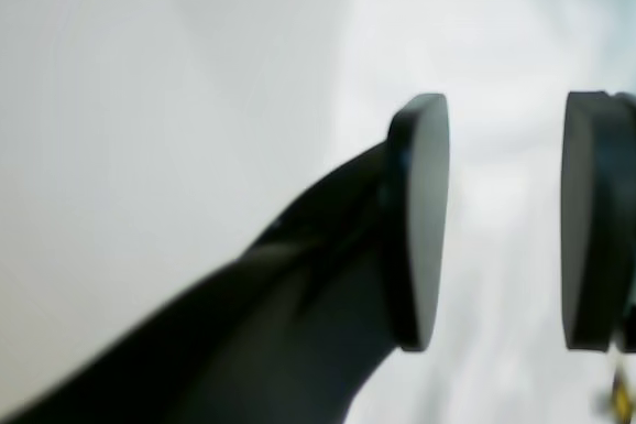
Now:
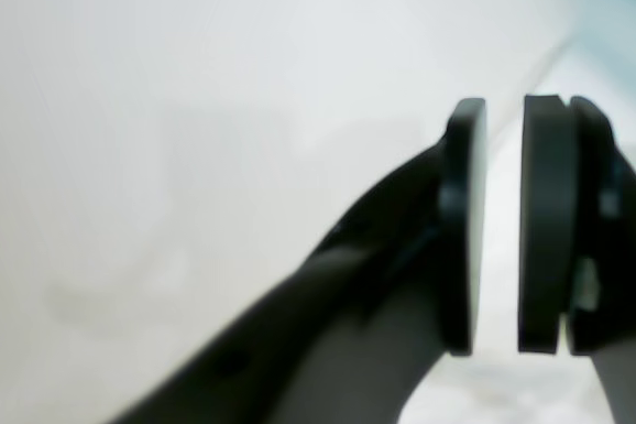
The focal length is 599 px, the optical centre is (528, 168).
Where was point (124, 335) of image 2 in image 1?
hidden
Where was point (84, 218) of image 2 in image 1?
[97, 275]
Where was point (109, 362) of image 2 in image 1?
hidden
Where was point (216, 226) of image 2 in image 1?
[180, 253]
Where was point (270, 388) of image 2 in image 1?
on the gripper
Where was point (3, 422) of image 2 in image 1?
out of view
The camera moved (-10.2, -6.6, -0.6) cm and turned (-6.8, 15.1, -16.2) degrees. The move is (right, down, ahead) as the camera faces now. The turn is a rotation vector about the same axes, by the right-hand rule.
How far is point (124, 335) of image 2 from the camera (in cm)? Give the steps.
In image 1: hidden, so can't triangulate
Estimated depth ≈ 22.5 cm
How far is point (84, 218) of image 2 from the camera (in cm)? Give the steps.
In image 1: (97, 275)
Lens distortion: small
Corrected for the turn = (97, 275) rotated by (6.8, -15.1, 16.2) degrees = (-211, 38)
Disparity in x = -211 - 84 = -295 px
Pixels from centre = -211 - 528 = -739 px
Depth = (focal length × move right - pixels from centre × move ahead) / disparity = (599 × (-10.2) - (-739) × (-0.6)) / (-295) = (-6109.8 - 443.4) / (-295) = -6553.2 / (-295) = 22.2 cm
